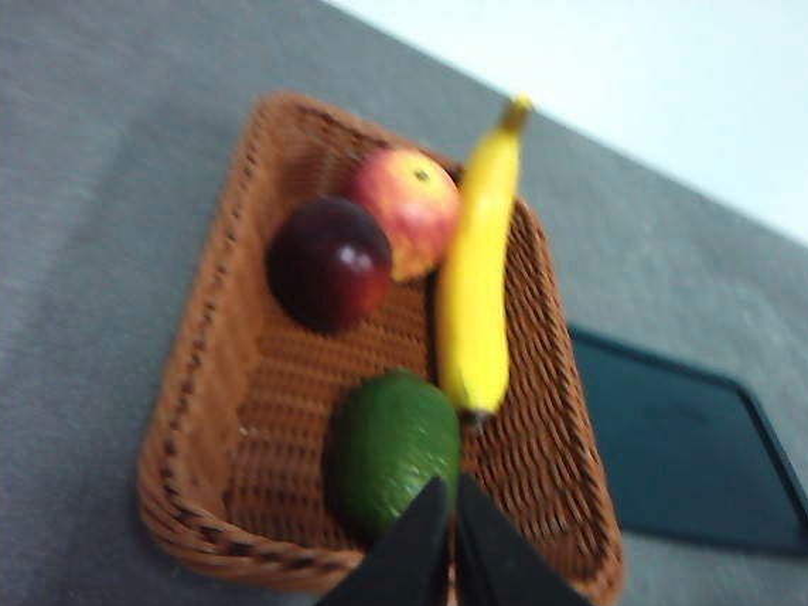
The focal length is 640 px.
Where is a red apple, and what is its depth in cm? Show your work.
Location: (408, 207)
Edges: (384, 151), (440, 262)
Size in the image = √((440 - 384)² + (262 - 151)²) = 124 px
Physical size ≈ 7.1 cm
Distance = focal length × physical size / size in the image = 640 × 7.1 / 124 = 36.6 cm
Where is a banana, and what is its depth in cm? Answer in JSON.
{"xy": [477, 269], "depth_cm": 37.7}
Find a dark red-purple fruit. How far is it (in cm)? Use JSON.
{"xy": [329, 262], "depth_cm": 30.9}
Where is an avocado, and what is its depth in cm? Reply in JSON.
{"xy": [392, 450], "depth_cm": 26.4}
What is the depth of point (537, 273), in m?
0.40
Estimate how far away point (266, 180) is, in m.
0.34
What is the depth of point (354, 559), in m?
0.22
